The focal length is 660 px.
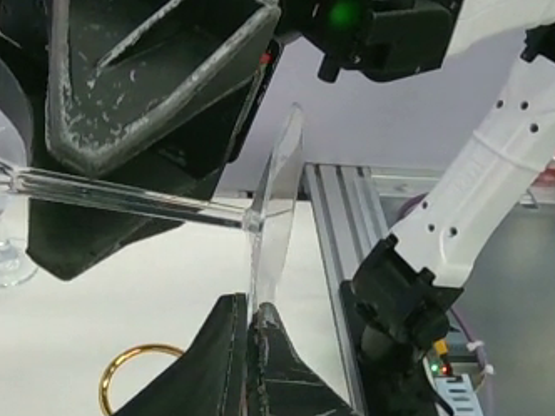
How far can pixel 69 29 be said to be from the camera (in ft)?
0.570

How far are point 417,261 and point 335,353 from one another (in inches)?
6.53

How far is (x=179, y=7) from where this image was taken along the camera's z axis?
0.188m

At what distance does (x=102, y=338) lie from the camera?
0.646 metres

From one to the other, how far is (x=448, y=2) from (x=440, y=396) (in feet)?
1.442

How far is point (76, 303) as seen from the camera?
2.208ft

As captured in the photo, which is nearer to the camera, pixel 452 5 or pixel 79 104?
pixel 79 104

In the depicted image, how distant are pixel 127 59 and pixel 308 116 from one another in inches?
26.97

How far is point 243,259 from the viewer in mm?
758

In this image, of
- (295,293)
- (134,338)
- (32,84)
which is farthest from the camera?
(295,293)

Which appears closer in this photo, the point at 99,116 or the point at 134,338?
the point at 99,116

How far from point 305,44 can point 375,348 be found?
360 mm

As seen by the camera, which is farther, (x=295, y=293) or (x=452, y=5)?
(x=295, y=293)

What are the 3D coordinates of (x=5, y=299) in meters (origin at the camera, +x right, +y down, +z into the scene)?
(-0.283, 0.095, 0.660)

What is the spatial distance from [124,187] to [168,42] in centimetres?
4.3

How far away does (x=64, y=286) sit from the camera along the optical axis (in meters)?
0.686

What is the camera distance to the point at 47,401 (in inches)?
22.95

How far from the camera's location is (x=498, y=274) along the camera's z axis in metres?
0.793

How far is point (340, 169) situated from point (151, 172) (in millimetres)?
724

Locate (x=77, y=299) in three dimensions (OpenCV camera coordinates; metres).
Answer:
(-0.211, 0.097, 0.675)

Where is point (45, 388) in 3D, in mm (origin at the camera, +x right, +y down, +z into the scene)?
(-217, 169, 593)

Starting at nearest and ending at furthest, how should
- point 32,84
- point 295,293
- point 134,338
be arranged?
point 32,84, point 134,338, point 295,293

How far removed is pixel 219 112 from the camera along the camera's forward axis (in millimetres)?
204
